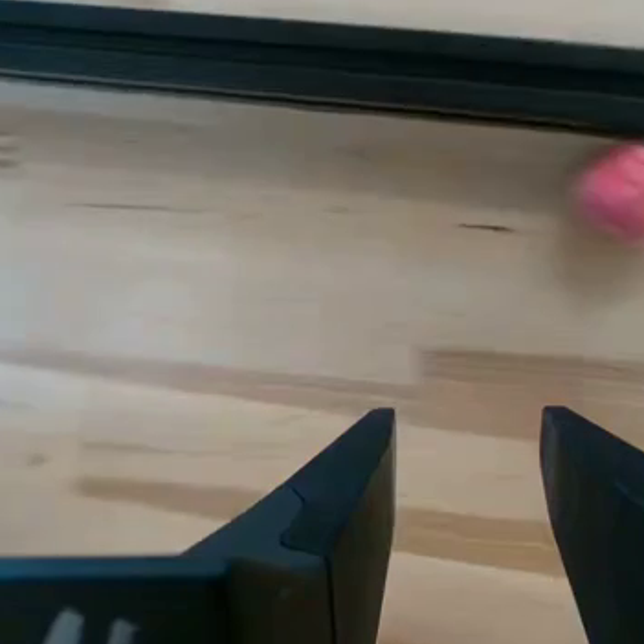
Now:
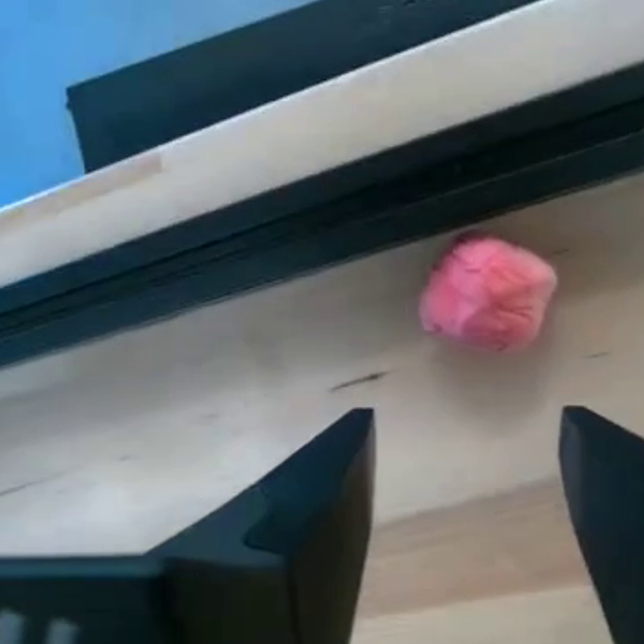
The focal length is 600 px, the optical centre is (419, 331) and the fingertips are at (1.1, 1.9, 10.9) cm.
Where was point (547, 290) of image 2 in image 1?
out of view
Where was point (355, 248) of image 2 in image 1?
[550, 111]
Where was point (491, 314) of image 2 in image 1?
[642, 205]
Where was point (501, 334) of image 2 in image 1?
[640, 226]
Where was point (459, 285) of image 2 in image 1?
[630, 172]
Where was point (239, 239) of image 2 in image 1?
[462, 66]
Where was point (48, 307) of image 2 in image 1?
[238, 50]
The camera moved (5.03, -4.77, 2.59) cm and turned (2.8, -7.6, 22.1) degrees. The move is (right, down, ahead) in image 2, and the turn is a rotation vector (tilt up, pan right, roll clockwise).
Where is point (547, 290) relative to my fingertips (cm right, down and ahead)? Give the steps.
In image 1: out of view, so can't triangulate
Estimated depth ≈ 13.5 cm
Right of the camera = (x − centre x) × depth / focal length = (547 − 419) × 13.5 / 600 = 2.9 cm
Down from the camera = (y − centre y) × depth / focal length = (290 − 331) × 13.5 / 600 = -0.9 cm
Offset = (right, down, depth) − fingertips = (2.9, -0.9, 13.5) − (1.1, 1.9, 10.9) = (1.8, -2.8, 2.6) cm
Between the fingers? no
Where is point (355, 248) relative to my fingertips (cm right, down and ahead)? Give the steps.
In image 1: (550, 111)
Lens distortion: small
Without the rotation = (550, 111) rotated by (-2.8, 7.6, -22.1) degrees = (542, 89)
Parallax in x = 542 − 355 = 187 px
Pixels from centre = 542 − 419 = 123 px
Depth = (focal length × move right − pixels from centre × move ahead) / parallax = (600 × 5.03 − 123 × 2.59) / 187 = (3018 − 318.57) / 187 = 2699.43 / 187 = 14.4 cm
Right of the camera = (x − centre x) × depth / focal length = (355 − 419) × 14.4 / 600 = -1.5 cm
Down from the camera = (y − centre y) × depth / focal length = (248 − 331) × 14.4 / 600 = -2.0 cm
Offset = (right, down, depth) − fingertips = (-1.5, -2.0, 14.4) − (1.1, 1.9, 10.9) = (-2.6, -3.9, 3.5) cm
Between the fingers? no
